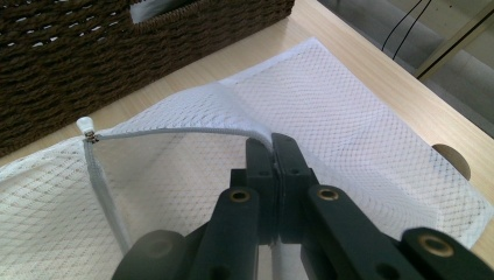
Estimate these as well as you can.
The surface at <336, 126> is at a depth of 28.3 cm.
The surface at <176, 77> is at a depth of 28.3 cm.
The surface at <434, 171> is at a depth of 27.3 cm.
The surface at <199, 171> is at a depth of 23.4 cm.
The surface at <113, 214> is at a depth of 20.4 cm.
